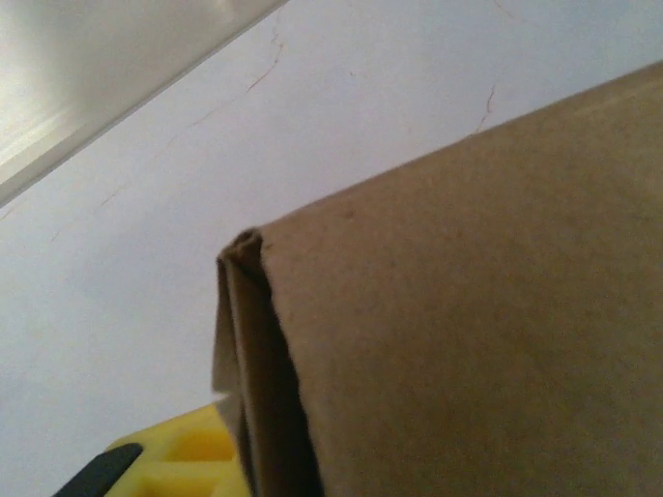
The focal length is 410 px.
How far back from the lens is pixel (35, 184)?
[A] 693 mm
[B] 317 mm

B

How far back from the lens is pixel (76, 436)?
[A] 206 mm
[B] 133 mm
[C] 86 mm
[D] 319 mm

A

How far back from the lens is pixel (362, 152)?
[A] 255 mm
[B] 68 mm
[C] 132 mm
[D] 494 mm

A

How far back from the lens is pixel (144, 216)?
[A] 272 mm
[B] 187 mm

A

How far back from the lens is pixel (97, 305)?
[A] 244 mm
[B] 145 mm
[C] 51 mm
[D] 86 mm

A

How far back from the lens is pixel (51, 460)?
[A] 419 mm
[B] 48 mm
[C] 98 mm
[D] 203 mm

D

